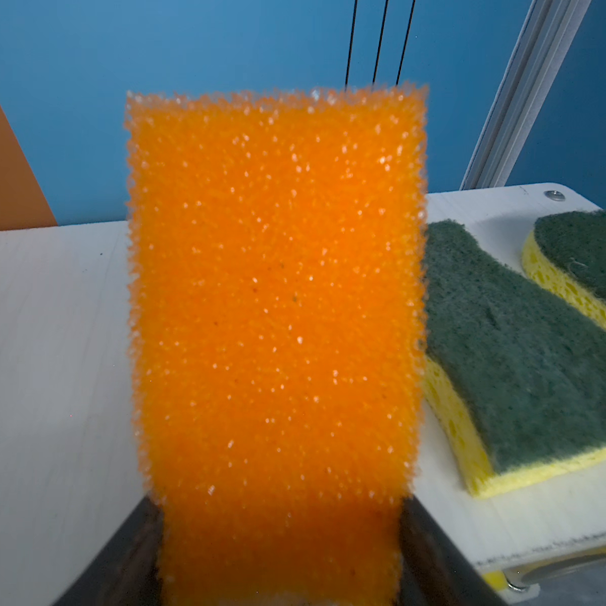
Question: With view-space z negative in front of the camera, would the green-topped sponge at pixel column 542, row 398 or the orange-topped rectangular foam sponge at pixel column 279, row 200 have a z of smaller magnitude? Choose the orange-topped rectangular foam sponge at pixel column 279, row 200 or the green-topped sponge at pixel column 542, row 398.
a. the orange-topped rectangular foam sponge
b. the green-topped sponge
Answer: a. the orange-topped rectangular foam sponge

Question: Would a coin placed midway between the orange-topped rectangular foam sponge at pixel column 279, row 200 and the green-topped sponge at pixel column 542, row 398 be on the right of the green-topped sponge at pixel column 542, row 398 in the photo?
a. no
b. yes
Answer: a. no

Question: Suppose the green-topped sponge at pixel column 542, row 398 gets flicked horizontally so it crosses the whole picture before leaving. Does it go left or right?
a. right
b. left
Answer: b. left

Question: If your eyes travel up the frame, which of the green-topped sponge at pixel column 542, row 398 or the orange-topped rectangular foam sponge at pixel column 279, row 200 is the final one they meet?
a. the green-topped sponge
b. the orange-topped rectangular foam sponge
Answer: b. the orange-topped rectangular foam sponge

